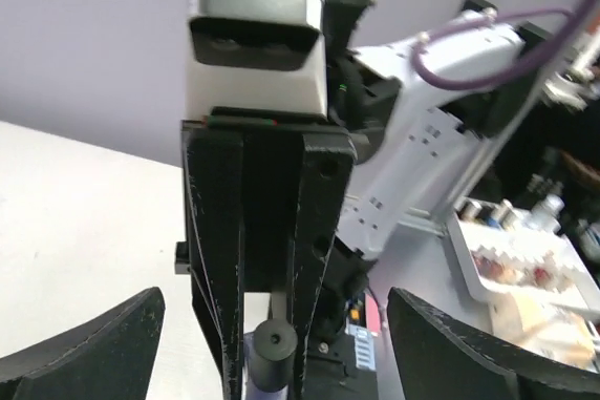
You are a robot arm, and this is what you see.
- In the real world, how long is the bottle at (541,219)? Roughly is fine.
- 7 centimeters
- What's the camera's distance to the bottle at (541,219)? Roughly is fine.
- 85 centimeters
